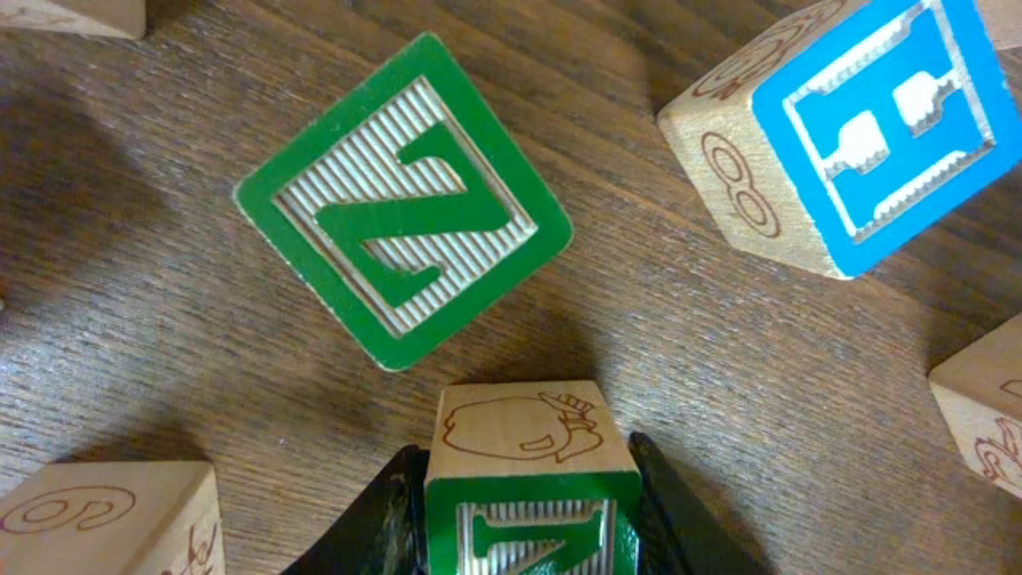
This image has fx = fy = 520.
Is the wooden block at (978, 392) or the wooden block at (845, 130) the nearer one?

The wooden block at (845, 130) is nearer the lens.

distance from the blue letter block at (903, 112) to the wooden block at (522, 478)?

That's roughly 6.9 centimeters.

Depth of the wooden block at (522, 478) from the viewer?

Close to 7.3 centimeters.

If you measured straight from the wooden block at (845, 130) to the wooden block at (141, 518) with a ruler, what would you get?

The distance is about 11.7 centimeters.

